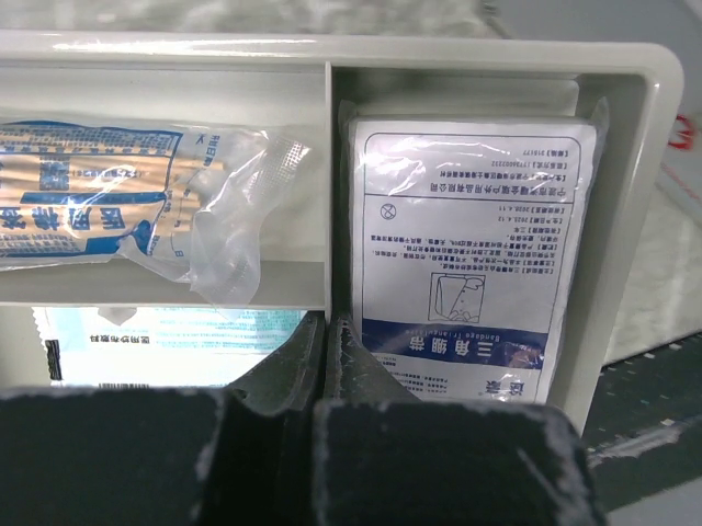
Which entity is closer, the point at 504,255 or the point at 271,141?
the point at 504,255

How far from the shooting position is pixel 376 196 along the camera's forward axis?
11.7cm

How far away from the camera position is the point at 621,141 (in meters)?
0.112

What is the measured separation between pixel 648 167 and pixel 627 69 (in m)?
0.025

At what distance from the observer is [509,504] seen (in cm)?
2.9

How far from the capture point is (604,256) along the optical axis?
0.119 meters

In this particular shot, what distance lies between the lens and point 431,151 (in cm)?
11.2

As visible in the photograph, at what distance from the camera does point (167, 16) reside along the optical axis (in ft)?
0.829

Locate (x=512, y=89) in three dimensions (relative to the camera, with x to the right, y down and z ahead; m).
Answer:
(0.048, -0.052, 0.125)

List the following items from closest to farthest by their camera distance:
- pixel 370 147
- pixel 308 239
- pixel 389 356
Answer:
pixel 370 147, pixel 389 356, pixel 308 239

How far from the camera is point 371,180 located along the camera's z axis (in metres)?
0.116

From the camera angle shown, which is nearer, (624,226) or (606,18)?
(624,226)

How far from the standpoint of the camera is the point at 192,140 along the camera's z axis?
0.137 metres

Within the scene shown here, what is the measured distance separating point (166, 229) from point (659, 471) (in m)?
0.396

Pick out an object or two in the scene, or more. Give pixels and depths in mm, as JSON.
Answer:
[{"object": "white bandage packet", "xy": [472, 230], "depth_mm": 117}, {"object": "grey tray", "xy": [329, 46], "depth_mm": 101}]

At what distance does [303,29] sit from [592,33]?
0.187m

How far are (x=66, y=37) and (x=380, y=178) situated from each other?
8.4 centimetres

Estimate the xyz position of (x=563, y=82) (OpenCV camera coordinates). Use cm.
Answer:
(6.2, -5.3, 12.4)
